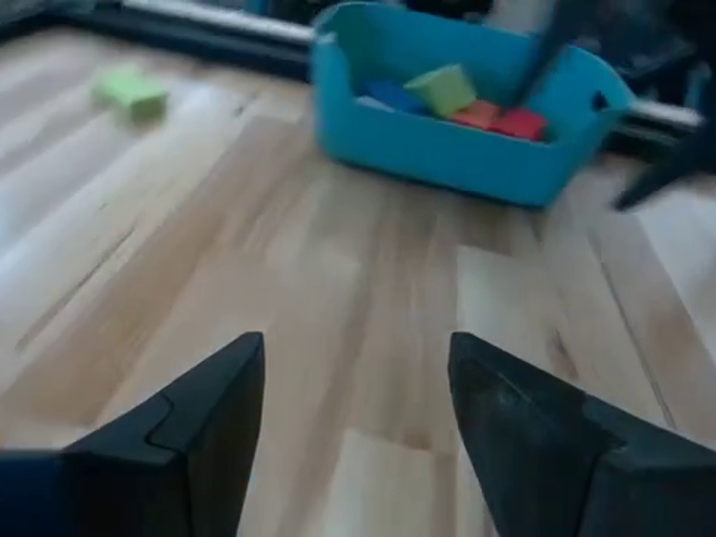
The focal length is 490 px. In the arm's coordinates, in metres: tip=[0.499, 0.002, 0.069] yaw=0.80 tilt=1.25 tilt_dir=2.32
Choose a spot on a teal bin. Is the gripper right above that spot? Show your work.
Teal bin: at (464, 103)
Where the gripper would land: (311, 519)
Offset right in the image ≈ 0.107 m
Offset up in the image ≈ 0.296 m
Image right, in the arm's axes = (cos(yaw), sin(yaw)) = (cos(0.80), sin(0.80)) = (0.697, 0.717)
Image up, in the arm's axes = (-sin(yaw), cos(yaw)) = (-0.717, 0.697)
Move = offset right · image right + offset up · image up = 0.107 · (0.697, 0.717) + 0.296 · (-0.717, 0.697) = (-0.138, 0.283) m
New position = tip + move = (0.499, 0.002) + (-0.138, 0.283) = (0.361, 0.285) m
Distance to move = √((-0.138)² + 0.283²) = 0.315 m
Lined up (within 0.02 m)? 0.315 ≥ 0.02, so no
